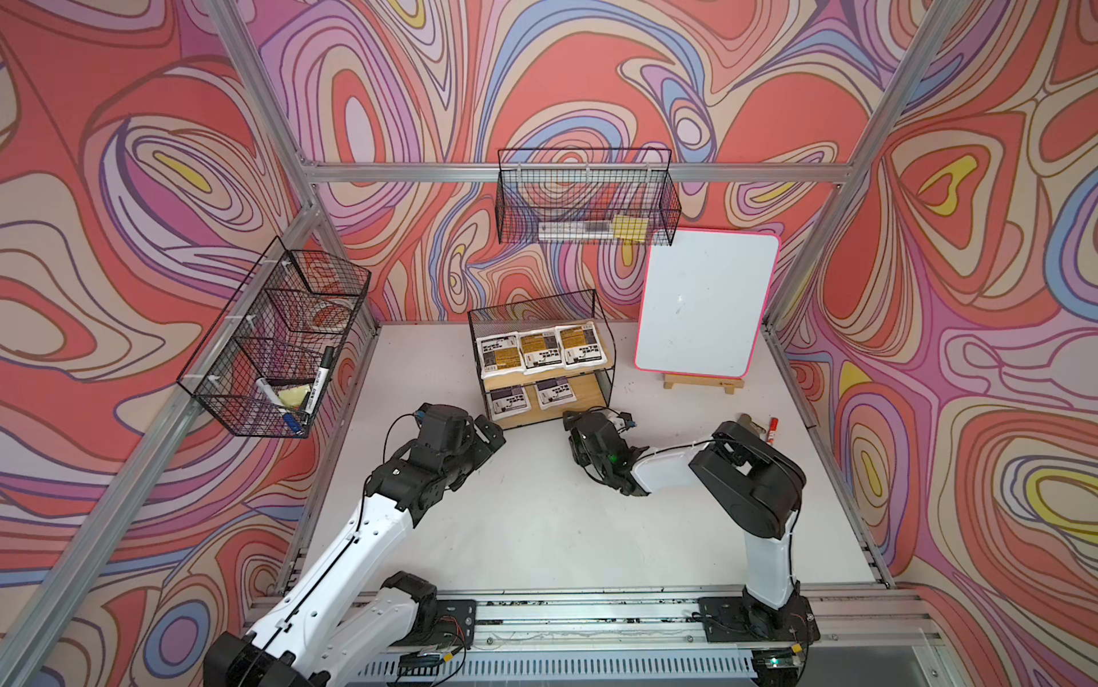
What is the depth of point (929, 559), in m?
0.75
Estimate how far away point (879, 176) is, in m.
0.86
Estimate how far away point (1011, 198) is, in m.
0.61
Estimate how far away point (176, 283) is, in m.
0.62
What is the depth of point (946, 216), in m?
0.71
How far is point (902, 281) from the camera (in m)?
0.80
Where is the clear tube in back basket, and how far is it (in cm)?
(556, 229), 83.1 cm
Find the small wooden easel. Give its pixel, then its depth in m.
(728, 384), 1.030 m
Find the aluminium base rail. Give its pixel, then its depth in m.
(477, 639), 0.738 m
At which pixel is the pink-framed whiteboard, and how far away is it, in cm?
(706, 294), 95.4 cm
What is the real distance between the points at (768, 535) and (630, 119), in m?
0.80
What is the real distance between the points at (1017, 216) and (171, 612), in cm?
135.9
